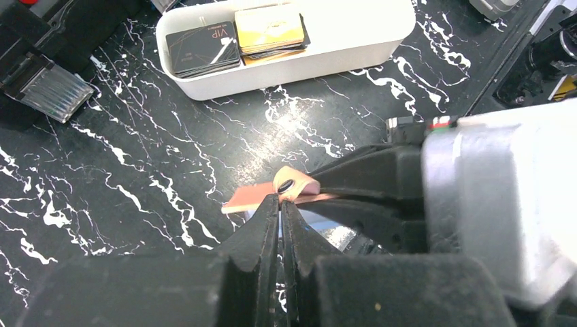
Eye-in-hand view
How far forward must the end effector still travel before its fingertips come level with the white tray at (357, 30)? It's 37.4 cm.
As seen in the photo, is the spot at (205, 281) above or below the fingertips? In the photo, the spot at (205, 281) is below the fingertips.
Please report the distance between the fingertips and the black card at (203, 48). About 30.7 cm from the black card at (203, 48).
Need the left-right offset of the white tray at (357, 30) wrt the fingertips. Looks like 11.9 cm to the right.
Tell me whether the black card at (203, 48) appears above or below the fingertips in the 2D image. In the 2D image, the black card at (203, 48) is above the fingertips.
